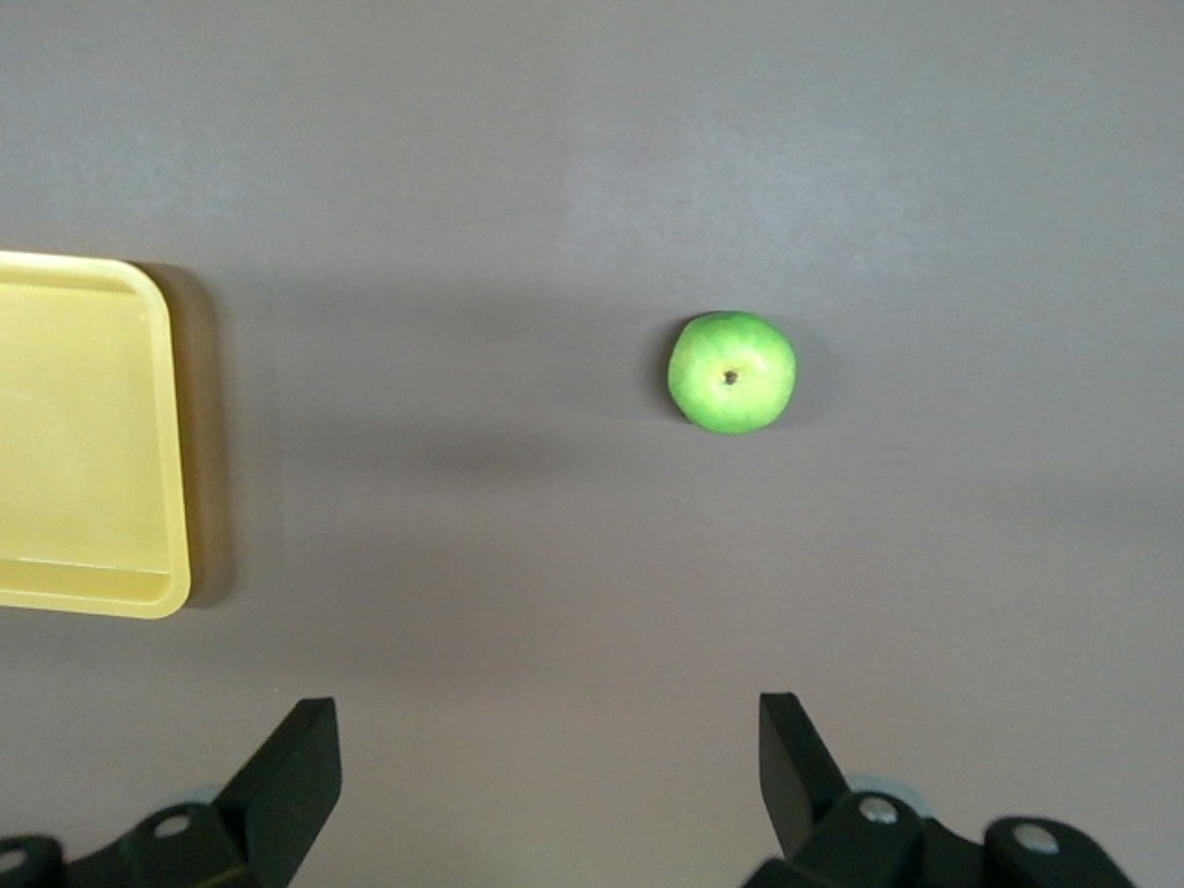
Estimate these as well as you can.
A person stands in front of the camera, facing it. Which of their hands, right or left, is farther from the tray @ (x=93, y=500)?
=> left
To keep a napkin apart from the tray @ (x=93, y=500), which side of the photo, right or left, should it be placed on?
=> right
